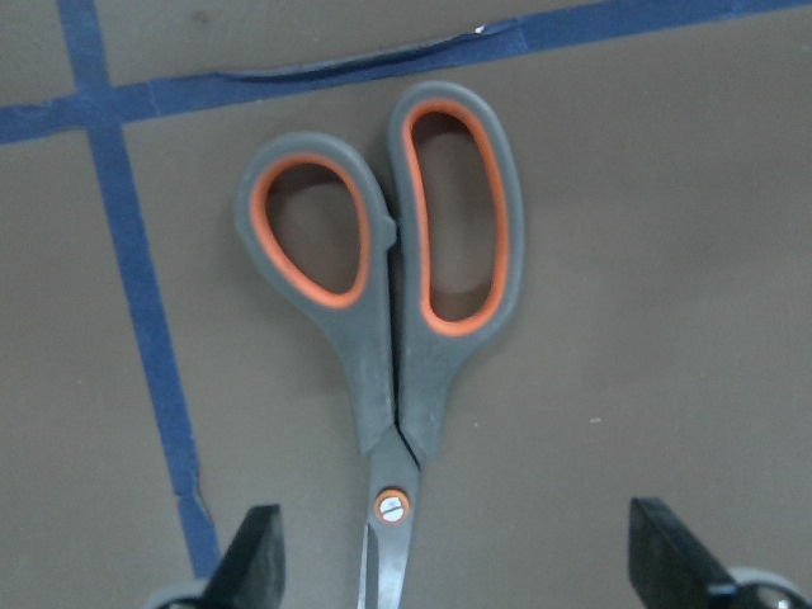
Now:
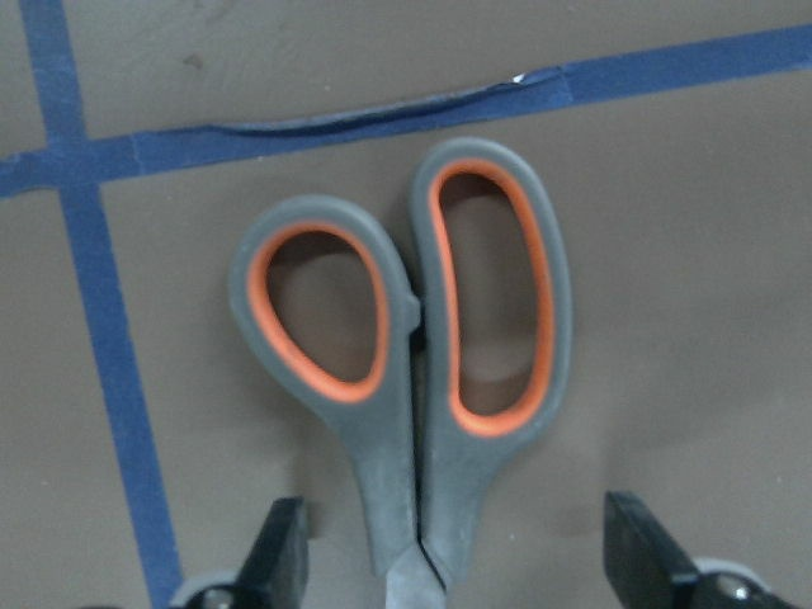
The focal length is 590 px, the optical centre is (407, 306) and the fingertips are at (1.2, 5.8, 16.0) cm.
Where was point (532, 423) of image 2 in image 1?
[490, 324]
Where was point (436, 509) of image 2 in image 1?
[410, 397]
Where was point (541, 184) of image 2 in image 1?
[498, 121]
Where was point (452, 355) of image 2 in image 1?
[423, 268]
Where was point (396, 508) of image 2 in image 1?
[376, 396]
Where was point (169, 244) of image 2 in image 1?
[182, 176]
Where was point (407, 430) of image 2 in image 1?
[386, 331]
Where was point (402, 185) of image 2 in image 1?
[381, 123]
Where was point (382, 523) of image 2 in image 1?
[365, 409]
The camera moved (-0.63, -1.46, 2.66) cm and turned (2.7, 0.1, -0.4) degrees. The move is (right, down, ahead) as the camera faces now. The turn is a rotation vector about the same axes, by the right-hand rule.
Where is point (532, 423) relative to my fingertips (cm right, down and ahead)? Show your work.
In image 1: (490, 324)
Lens distortion: small
Without the rotation = (490, 324) rotated by (-2.7, -0.1, 0.4) degrees = (489, 352)
Disparity in y = 352 - 423 = -71 px
Pixels from centre = 352 - 306 = 46 px
Depth = (focal length × move down - pixels from centre × move ahead) / disparity = (590 × (-1.46) - 46 × 2.66) / (-71) = (-861.4 - 122.36) / (-71) = -983.76 / (-71) = 13.9 cm
Right of the camera = (x - centre x) × depth / focal length = (532 - 407) × 13.9 / 590 = 2.9 cm
Down from the camera = (y - centre y) × depth / focal length = (423 - 306) × 13.9 / 590 = 2.8 cm
Offset = (right, down, depth) - fingertips = (2.9, 2.8, 13.9) - (1.2, 5.8, 16.0) = (1.7, -3.0, -2.1) cm
Between the fingers? no
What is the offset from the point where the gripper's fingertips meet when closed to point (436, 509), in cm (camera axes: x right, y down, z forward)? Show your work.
In image 1: (410, 397)
Lens distortion: small
Without the rotation = (410, 397) rotated by (-2.7, -0.1, 0.4) degrees = (408, 426)
Disparity in y = 426 - 509 = -83 px
Pixels from centre = 426 - 306 = 120 px
Depth = (focal length × move down - pixels from centre × move ahead) / disparity = (590 × (-1.46) - 120 × 2.66) / (-83) = (-861.4 - 319.2) / (-83) = -1180.6 / (-83) = 14.2 cm
Right of the camera = (x - centre x) × depth / focal length = (436 - 407) × 14.2 / 590 = 0.7 cm
Down from the camera = (y - centre y) × depth / focal length = (509 - 306) × 14.2 / 590 = 4.9 cm
Offset = (right, down, depth) - fingertips = (0.7, 4.9, 14.2) - (1.2, 5.8, 16.0) = (-0.5, -0.9, -1.8) cm
Between the fingers? maybe
